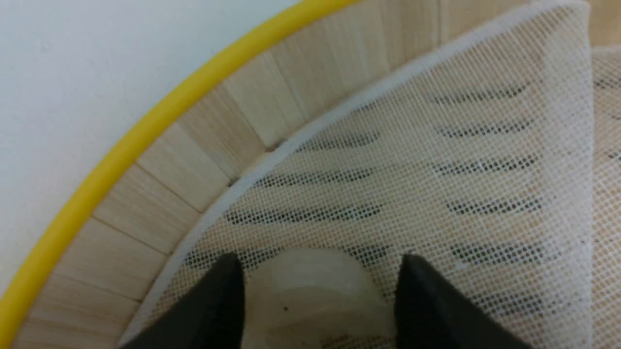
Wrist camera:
Taking the spot at <30, 324> as the reference, the spot at <530, 95> is farther away by 2.4 centimetres.
Taking the spot at <420, 271> as the reference, the spot at <81, 64> is farther away by 2.4 centimetres.
Relative to the camera, the spot at <416, 174> sits at a depth of 14.2 centimetres.
A string stretched from the spot at <30, 324> to the spot at <126, 166> would measure 4.8 centimetres.
The camera sees the spot at <126, 166> at a depth of 12.7 centimetres.
The actual distance between the spot at <416, 174> and the spot at <81, 64> is close to 10.6 centimetres.
Relative to the camera, the spot at <466, 294> sits at a depth of 12.2 centimetres.
